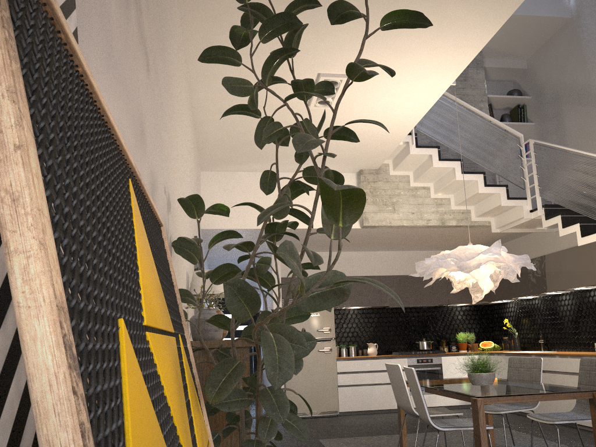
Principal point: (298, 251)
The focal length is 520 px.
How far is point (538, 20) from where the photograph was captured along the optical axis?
722cm

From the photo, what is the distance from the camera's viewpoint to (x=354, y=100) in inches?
206

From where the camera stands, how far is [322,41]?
165 inches

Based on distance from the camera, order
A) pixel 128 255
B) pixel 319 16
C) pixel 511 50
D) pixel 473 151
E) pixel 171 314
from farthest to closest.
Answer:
pixel 511 50
pixel 473 151
pixel 319 16
pixel 171 314
pixel 128 255

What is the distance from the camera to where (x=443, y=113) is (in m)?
6.66

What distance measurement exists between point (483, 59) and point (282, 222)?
7053mm

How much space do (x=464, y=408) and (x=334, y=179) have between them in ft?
24.3

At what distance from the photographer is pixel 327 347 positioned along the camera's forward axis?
8.14 metres

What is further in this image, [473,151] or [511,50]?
[511,50]

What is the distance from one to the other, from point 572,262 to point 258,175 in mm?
4340

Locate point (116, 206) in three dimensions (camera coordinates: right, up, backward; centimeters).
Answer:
(-30, 8, -87)

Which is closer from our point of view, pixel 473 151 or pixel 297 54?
pixel 297 54

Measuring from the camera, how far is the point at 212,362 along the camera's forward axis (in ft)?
8.01

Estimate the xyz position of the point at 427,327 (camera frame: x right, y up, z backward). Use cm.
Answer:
(231, -134, -917)

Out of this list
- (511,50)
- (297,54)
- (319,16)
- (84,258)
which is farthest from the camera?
(511,50)

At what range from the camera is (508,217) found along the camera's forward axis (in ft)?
23.2

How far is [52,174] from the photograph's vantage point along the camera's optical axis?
1.61 feet

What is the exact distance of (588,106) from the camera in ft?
22.5

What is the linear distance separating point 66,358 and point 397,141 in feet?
20.7

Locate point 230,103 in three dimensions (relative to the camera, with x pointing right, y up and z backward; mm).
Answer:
(-678, 1497, -5195)

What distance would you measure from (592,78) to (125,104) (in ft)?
23.2

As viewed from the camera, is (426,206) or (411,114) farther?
(426,206)

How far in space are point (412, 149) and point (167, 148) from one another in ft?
14.6
